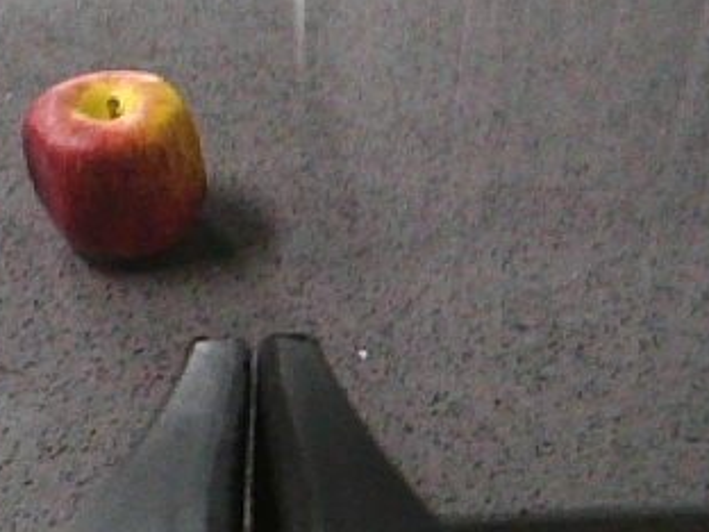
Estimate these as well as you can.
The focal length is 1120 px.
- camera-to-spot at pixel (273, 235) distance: 0.455 m
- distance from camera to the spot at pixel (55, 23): 0.608 m
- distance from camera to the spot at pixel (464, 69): 0.583 m
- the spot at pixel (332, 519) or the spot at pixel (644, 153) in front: the spot at pixel (332, 519)
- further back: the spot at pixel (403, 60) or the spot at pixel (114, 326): the spot at pixel (403, 60)
